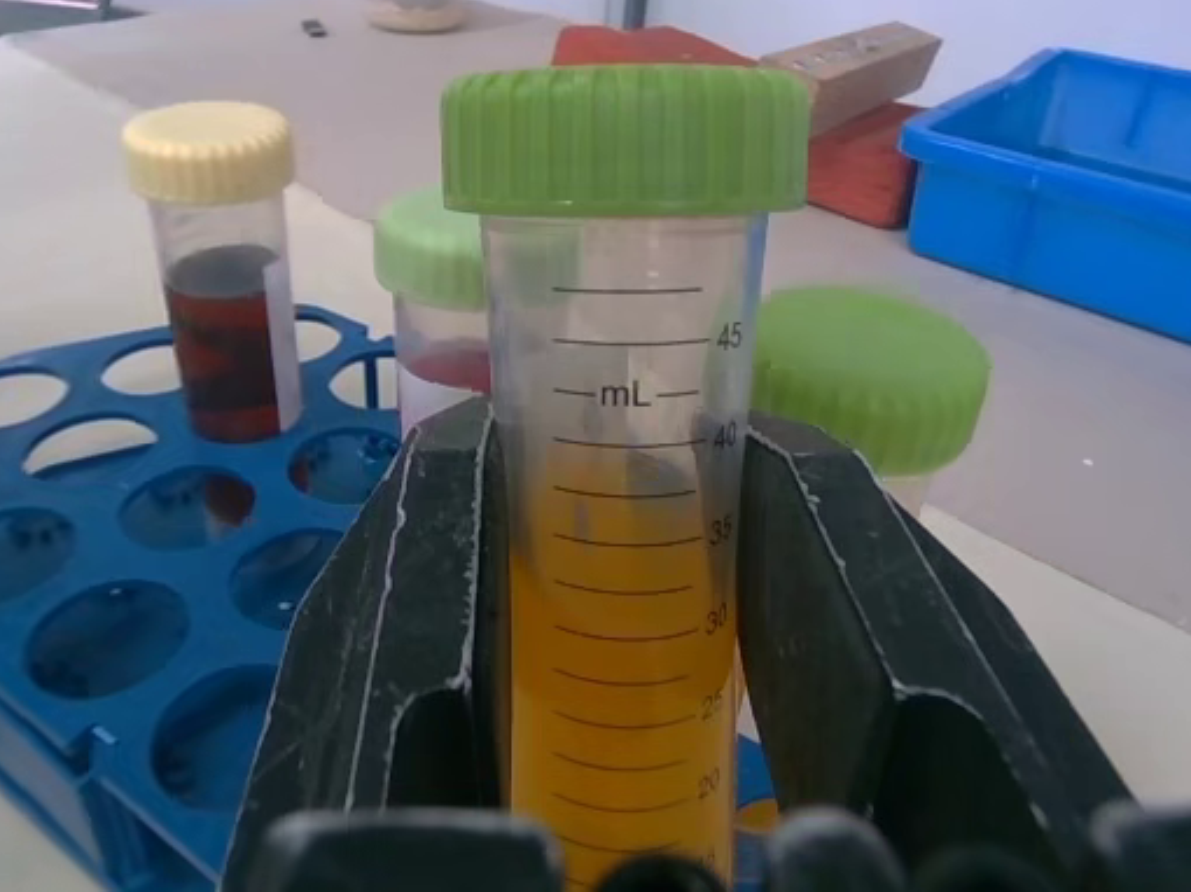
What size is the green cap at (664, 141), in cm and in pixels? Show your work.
Real span: about 3.1 cm
Endpoints: (444, 141), (806, 141)
Span in the image = 806 - 444 = 362 px
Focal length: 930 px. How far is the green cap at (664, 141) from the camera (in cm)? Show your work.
Distance from the camera = focal length * real span / span in the image = 930 * 3.1 / 362 = 8.0 cm
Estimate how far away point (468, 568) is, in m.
0.066
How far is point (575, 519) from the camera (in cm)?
8.4
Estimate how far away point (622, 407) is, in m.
0.080
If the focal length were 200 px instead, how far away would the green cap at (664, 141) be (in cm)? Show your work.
Distance from the camera = focal length * real span / span in the image = 200 * 3.1 / 362 = 1.7 cm
